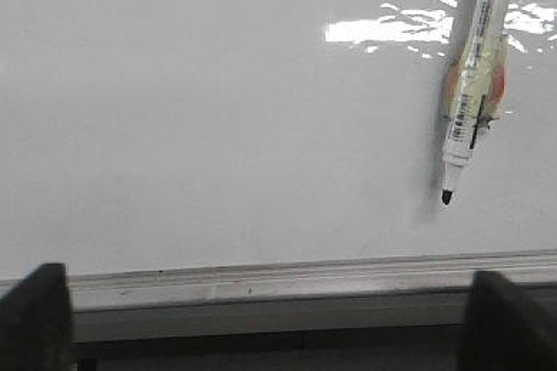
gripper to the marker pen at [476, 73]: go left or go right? right
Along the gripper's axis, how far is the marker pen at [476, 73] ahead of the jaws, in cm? 23.5
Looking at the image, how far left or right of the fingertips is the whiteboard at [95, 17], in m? left by 0.088
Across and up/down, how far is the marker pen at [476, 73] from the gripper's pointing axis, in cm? right by 10.6; down by 3.1
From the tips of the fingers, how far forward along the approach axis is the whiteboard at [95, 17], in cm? 27.3
